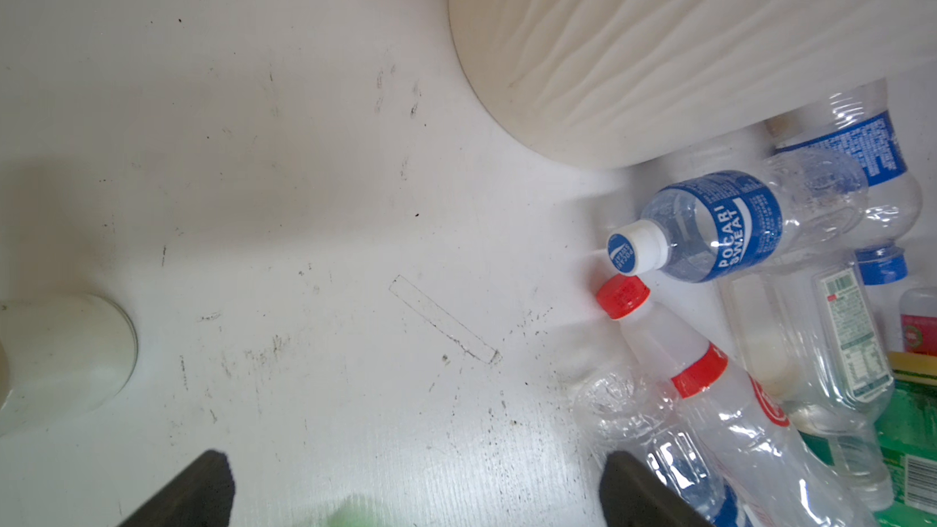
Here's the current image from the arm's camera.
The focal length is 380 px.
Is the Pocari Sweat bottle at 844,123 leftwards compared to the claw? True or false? false
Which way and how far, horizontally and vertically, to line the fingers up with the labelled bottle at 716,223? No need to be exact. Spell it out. right seven inches, up zero inches
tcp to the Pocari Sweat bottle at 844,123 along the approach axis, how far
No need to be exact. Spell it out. eight inches
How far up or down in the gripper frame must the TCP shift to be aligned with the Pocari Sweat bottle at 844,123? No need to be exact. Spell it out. up two inches
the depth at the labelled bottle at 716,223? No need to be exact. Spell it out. nine inches
